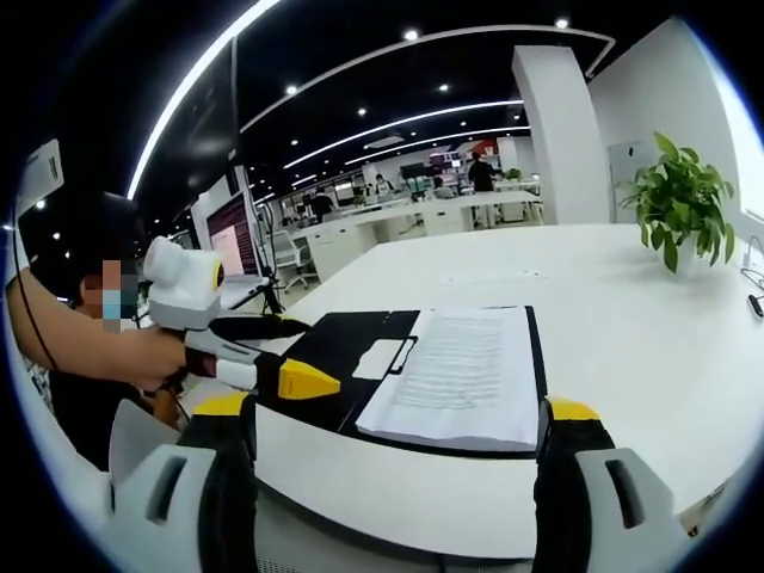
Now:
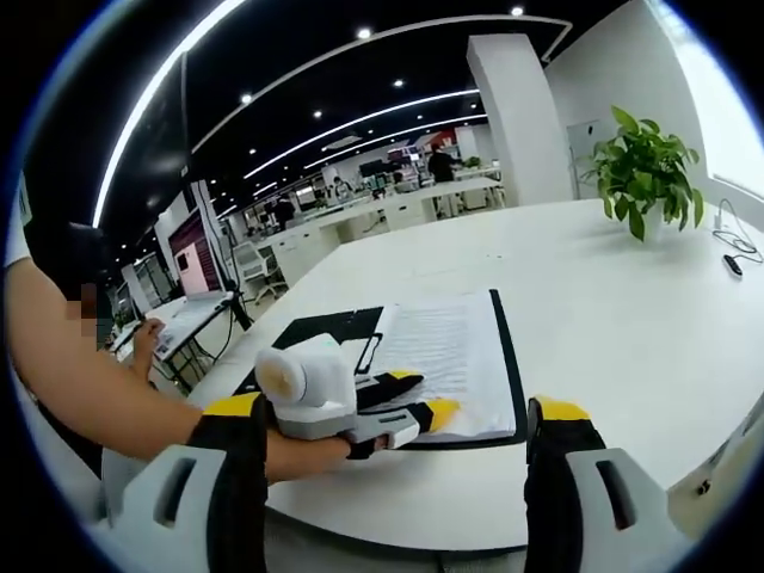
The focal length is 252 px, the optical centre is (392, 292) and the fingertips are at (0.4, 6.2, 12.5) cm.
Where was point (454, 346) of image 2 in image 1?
[488, 356]
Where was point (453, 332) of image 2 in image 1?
[487, 343]
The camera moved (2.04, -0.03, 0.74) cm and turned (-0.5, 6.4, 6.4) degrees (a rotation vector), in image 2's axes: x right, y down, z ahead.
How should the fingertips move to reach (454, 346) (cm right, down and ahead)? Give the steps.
In image 1: (488, 356)
Lens distortion: small
With the camera's turn undone = (488, 356) rotated by (0.5, -6.4, -6.4) degrees = (463, 342)
Parallax in x = 463 − 454 = 9 px, too small to triangulate
Depth by eye ≈ 34.8 cm
Right of the camera ≈ 8.9 cm
Down from the camera ≈ 7.8 cm
Offset = (right, down, depth) − fingertips = (8.9, 7.8, 34.8) − (0.4, 6.2, 12.5) = (8.5, 1.6, 22.3) cm
Between the fingers? no
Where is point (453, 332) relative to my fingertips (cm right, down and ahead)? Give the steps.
In image 1: (487, 343)
Lens distortion: small
With the camera's turn undone = (487, 343) rotated by (0.5, -6.4, -6.4) degrees = (461, 330)
Parallax in x = 461 − 453 = 8 px, too small to triangulate
Depth by eye ≈ 37.8 cm
Right of the camera ≈ 9.4 cm
Down from the camera ≈ 6.2 cm
Offset = (right, down, depth) − fingertips = (9.4, 6.2, 37.8) − (0.4, 6.2, 12.5) = (9.0, 0.0, 25.3) cm
Between the fingers? no
